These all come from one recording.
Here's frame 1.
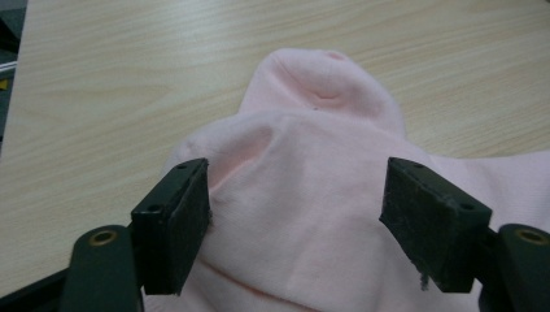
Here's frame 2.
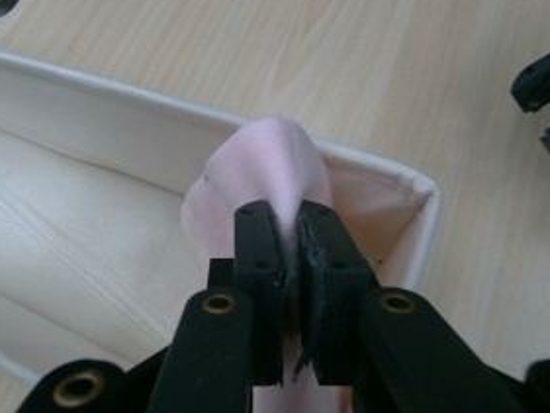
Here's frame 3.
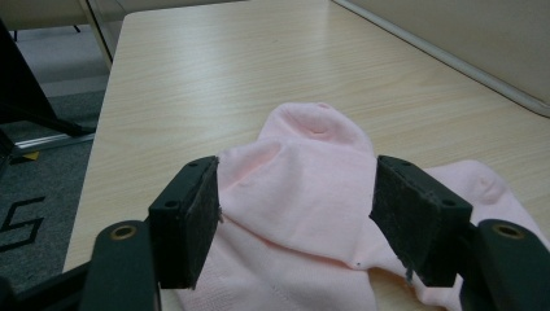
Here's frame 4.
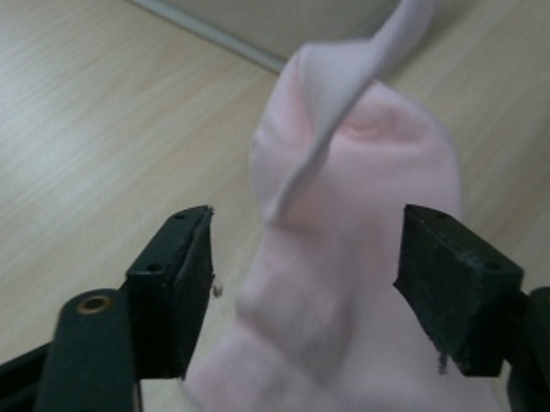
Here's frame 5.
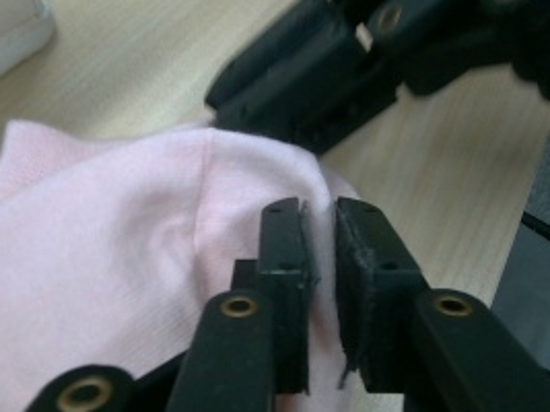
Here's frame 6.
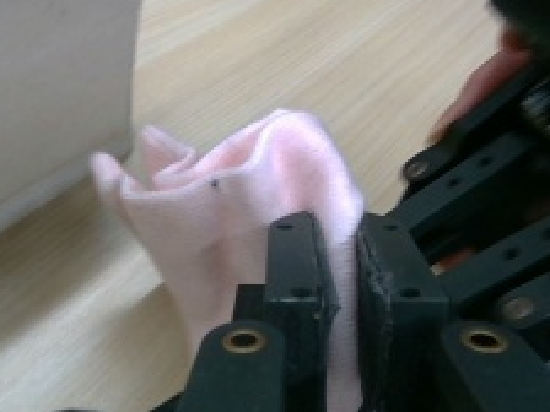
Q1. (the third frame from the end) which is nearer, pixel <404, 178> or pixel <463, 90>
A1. Pixel <404, 178>.

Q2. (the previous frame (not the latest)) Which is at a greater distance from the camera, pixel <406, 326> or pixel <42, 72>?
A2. Pixel <42, 72>.

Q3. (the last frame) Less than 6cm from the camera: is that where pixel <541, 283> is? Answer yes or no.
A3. No.

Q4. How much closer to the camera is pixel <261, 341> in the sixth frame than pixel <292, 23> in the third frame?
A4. 33.0cm.

